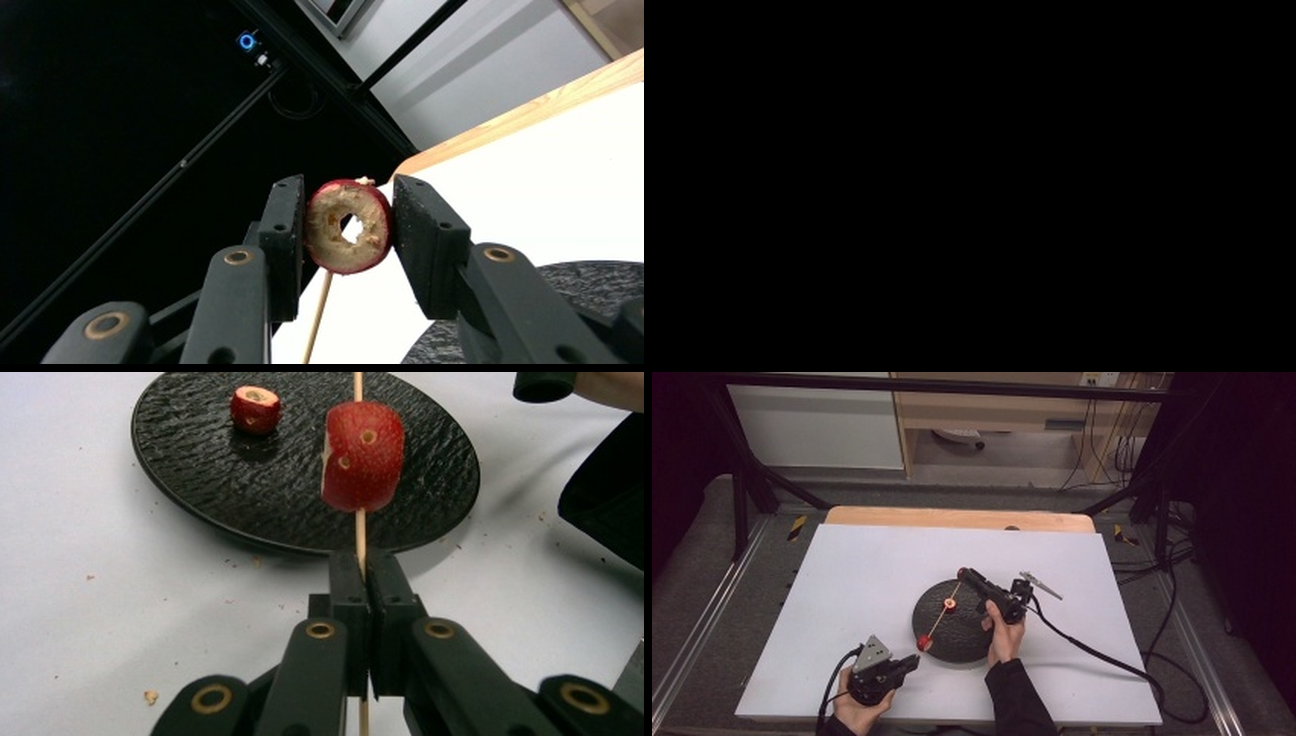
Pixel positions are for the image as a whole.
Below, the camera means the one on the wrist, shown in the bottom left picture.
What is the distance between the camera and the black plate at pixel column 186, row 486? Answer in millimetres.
162 millimetres
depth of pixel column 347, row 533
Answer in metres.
0.166 metres
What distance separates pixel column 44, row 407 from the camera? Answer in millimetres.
213 millimetres
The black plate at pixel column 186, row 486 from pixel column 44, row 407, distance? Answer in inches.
5.2 inches
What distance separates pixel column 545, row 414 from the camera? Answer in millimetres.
334 millimetres
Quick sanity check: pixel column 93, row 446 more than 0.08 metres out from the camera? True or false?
true
